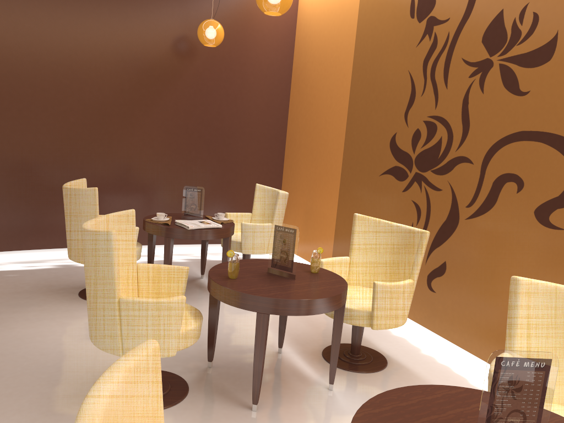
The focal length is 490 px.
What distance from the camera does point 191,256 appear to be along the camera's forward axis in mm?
6118

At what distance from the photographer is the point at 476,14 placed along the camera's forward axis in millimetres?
3640

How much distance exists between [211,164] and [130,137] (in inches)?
41.2

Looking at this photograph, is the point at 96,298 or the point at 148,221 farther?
the point at 148,221

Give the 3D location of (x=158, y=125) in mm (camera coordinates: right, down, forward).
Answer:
(-1487, -1030, 5876)

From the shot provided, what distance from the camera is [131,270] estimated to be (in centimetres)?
303

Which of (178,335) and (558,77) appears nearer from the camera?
(178,335)

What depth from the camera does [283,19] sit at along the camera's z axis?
20.8 ft

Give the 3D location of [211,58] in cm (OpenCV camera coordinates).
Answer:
(-87, -190, 604)

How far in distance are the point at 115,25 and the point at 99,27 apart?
0.57 feet

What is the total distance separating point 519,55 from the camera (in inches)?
129

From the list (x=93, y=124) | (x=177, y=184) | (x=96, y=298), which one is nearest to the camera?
(x=96, y=298)

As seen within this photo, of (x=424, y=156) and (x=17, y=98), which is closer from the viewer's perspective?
(x=424, y=156)

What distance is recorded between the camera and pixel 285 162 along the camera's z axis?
21.9 ft

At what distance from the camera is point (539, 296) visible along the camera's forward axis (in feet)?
7.22

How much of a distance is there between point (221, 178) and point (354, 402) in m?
3.95

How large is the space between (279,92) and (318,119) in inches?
37.6

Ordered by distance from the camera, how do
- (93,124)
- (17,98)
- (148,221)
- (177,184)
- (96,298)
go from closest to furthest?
(96,298)
(148,221)
(17,98)
(93,124)
(177,184)

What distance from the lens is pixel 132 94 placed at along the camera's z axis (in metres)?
5.67

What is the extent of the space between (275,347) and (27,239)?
3270 millimetres

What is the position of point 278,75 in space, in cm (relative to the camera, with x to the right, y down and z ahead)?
(-5, -180, 645)

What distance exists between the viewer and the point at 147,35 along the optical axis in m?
5.64

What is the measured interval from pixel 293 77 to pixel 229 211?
77.6 inches
